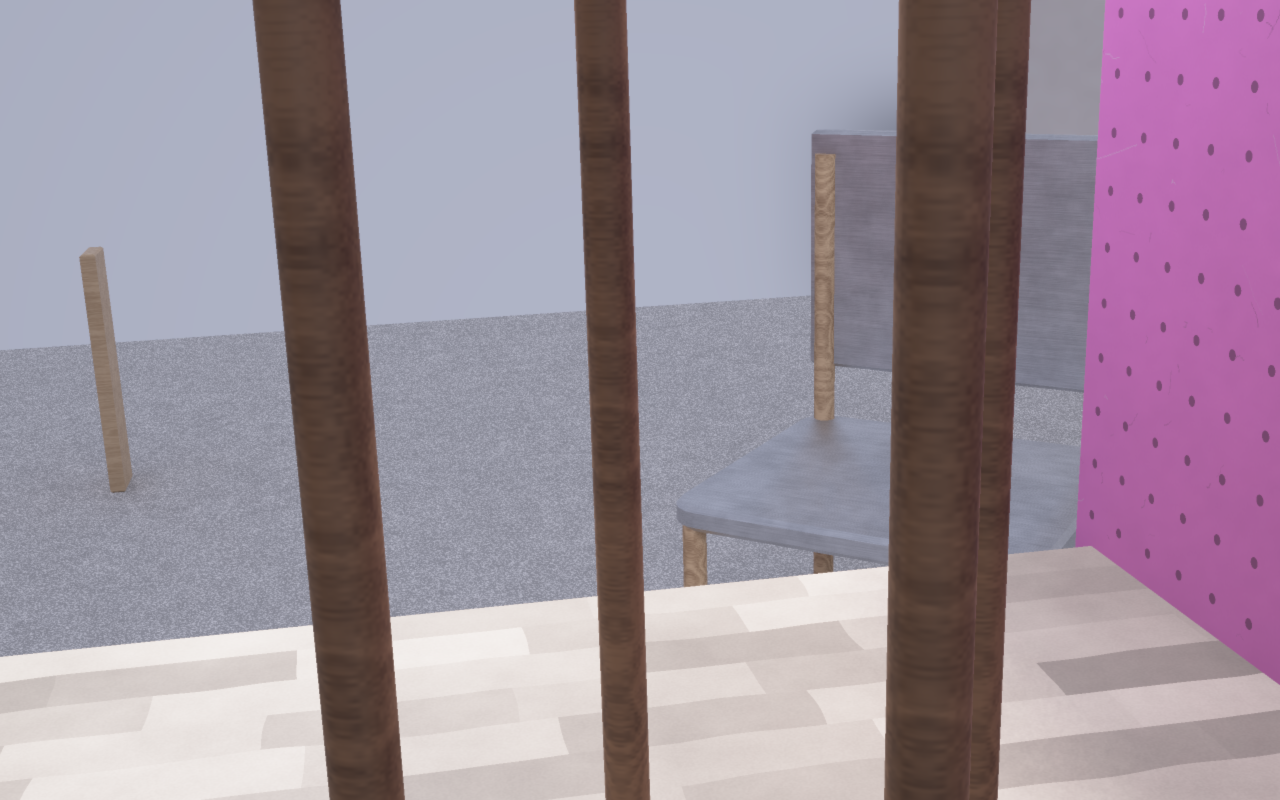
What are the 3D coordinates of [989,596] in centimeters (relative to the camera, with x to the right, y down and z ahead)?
(6.3, 3.5, 26.3)

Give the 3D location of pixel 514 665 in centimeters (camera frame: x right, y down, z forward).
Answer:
(-3.9, 8.3, 45.6)

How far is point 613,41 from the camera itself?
0.256 m

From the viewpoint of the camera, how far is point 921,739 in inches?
6.12

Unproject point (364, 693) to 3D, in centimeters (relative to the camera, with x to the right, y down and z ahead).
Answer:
(-3.3, 3.5, 17.5)

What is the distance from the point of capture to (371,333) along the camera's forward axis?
184.34 inches

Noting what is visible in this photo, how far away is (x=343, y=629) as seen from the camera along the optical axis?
173 millimetres

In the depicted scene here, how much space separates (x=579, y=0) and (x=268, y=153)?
0.109 meters

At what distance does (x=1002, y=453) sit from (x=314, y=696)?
25.7 cm

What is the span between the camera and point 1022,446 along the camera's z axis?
6.098ft

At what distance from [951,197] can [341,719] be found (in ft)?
0.311

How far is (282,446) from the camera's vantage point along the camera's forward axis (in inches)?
138.60

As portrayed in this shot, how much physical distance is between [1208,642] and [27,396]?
4047 mm

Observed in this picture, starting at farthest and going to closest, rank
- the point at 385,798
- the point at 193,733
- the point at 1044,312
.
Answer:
the point at 1044,312
the point at 193,733
the point at 385,798

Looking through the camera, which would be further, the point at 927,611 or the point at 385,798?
the point at 385,798

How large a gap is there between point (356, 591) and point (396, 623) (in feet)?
1.067

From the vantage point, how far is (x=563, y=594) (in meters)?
2.605

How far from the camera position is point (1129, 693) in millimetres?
426

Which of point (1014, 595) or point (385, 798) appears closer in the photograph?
point (385, 798)

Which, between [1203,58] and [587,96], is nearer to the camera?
[587,96]

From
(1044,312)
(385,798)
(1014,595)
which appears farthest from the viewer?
(1044,312)

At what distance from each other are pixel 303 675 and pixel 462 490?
8.963 feet

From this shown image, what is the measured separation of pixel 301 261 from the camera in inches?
6.33
